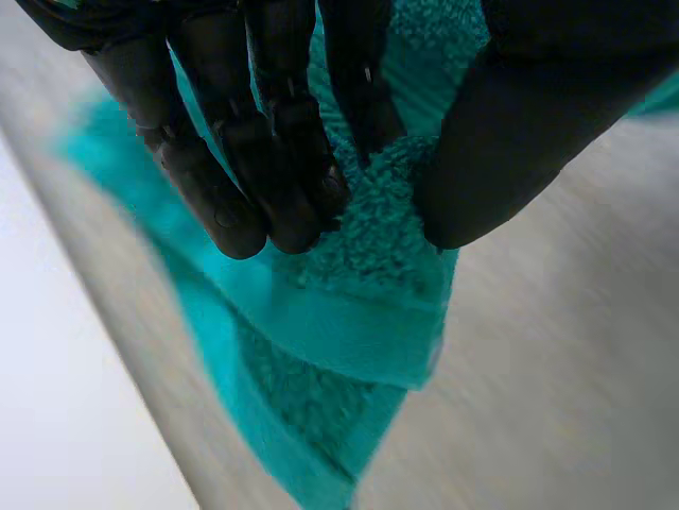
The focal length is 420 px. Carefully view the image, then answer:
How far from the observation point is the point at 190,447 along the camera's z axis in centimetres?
47.5

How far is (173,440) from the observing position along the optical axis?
47.9 centimetres

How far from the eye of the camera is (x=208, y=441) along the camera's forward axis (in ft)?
1.552
